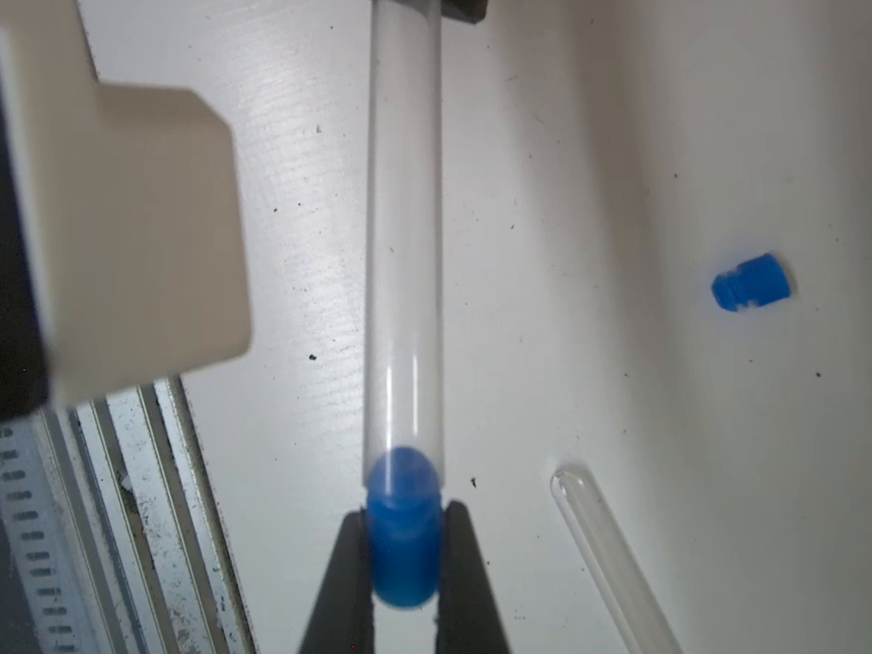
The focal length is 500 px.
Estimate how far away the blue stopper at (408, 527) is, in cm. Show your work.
Actual span ≈ 1.3 cm
Edge pixels: (366, 527), (441, 527)
Span in pixels = 441 − 366 = 75 px
Distance = focal length × actual span ÷ span in pixels = 500 × 1.3 ÷ 75 = 8.7 cm
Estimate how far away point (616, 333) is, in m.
0.20
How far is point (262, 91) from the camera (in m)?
0.22
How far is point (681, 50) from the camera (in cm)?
18.3
